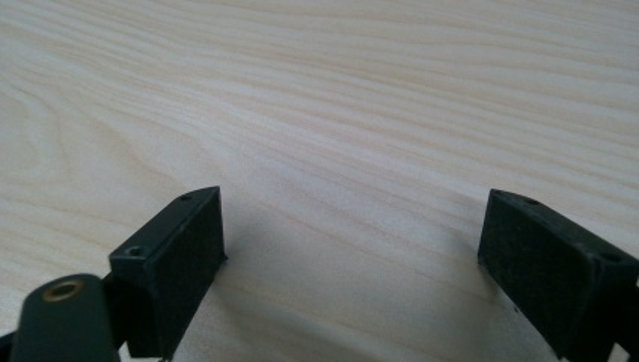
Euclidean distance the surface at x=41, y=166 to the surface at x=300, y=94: 9.9 cm
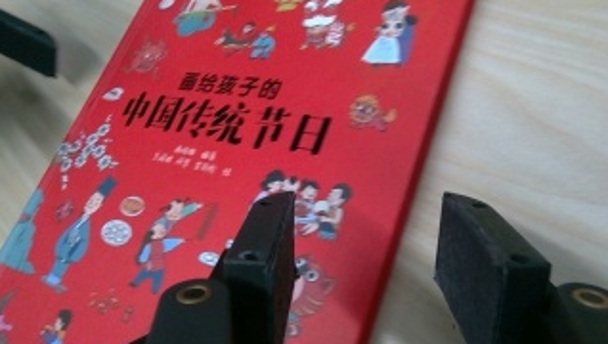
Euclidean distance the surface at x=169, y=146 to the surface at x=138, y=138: 2.0 cm
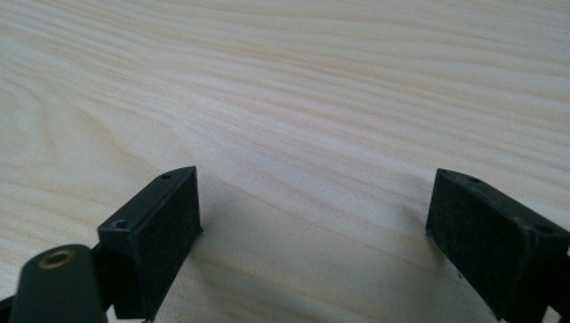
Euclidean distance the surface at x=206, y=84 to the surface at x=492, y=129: 12.5 cm
